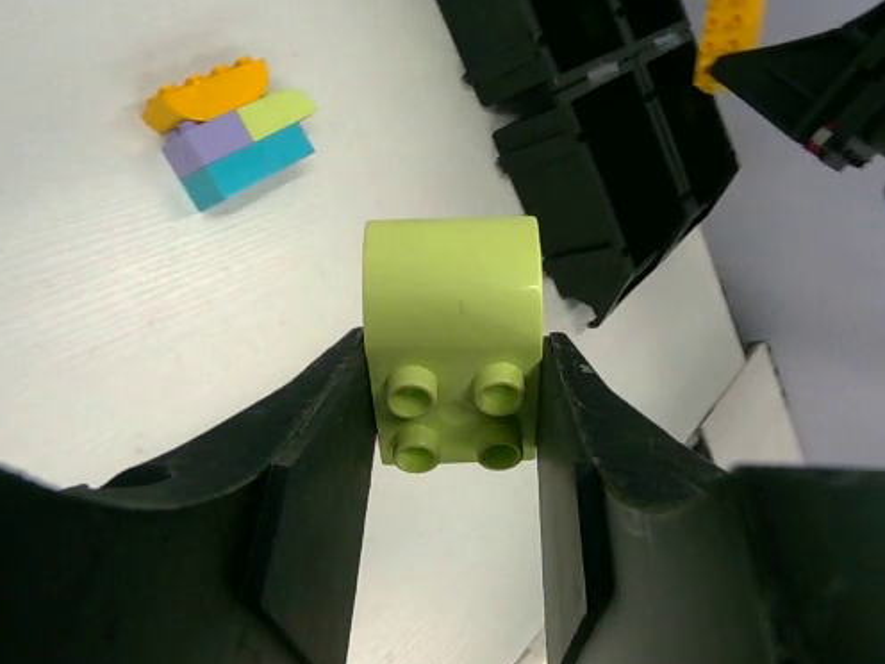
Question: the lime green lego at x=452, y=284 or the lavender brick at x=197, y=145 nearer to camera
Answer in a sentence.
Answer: In the depth comparison of the lime green lego at x=452, y=284 and the lavender brick at x=197, y=145, the closer one is the lime green lego.

